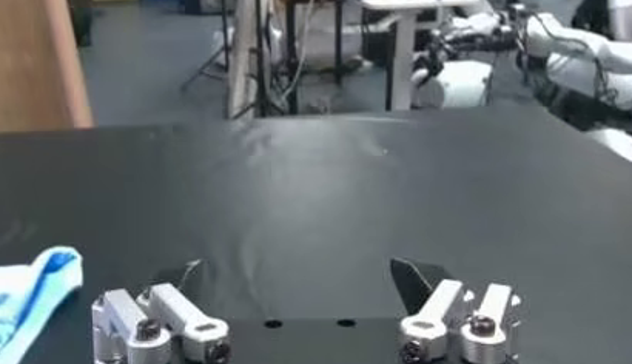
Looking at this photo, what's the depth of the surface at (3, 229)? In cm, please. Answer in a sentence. The surface at (3, 229) has a depth from the camera of 43.7 centimeters.
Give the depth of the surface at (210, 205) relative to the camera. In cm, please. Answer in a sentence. Measured from the camera, the surface at (210, 205) is 47.4 centimeters away.
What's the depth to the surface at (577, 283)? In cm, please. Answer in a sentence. The surface at (577, 283) appears at a camera distance of 38.4 centimeters.
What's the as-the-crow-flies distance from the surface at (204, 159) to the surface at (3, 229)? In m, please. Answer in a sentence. The real-world distance between the surface at (204, 159) and the surface at (3, 229) is approximately 0.210 meters.
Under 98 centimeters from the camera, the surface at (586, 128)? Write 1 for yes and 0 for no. 0
